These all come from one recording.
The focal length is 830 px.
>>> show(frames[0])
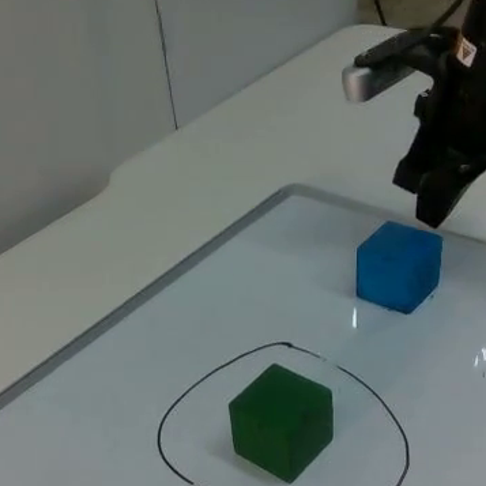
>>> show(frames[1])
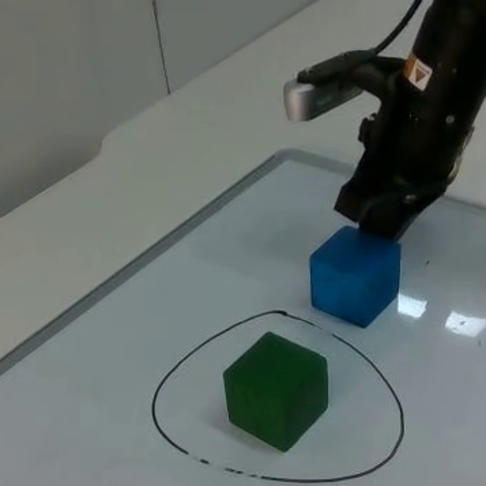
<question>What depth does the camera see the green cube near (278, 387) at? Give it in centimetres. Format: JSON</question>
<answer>{"value_cm": 51.8}</answer>
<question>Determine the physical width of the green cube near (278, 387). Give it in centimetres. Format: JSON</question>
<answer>{"value_cm": 7.1}</answer>
